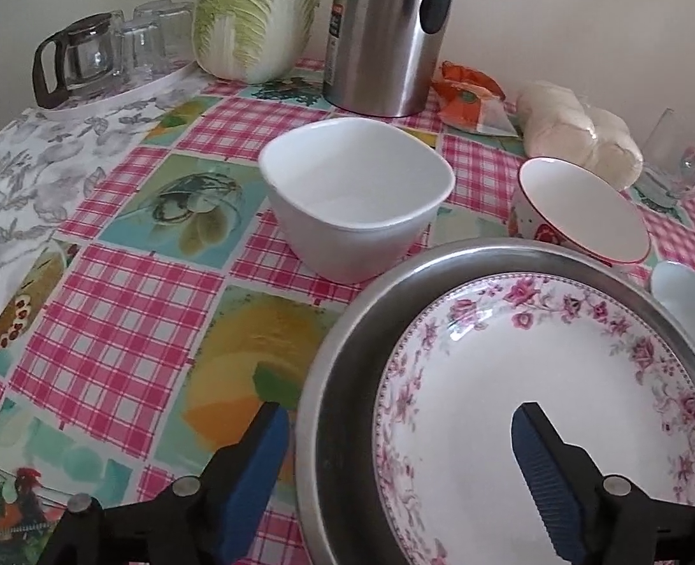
3D dist the steel pan at 336,379 to the floral plate at 480,448 ... 7.6 cm
farther from lens, pixel 532,504 or pixel 645,168 ... pixel 645,168
closer to camera (the steel pan at 336,379 vs pixel 455,76) ... the steel pan at 336,379
the floral plate at 480,448 camera distance ... 16.0 cm
distance from camera to pixel 664,368 ... 16.0 cm
pixel 267,227 depth (from camera) ... 27.5 cm
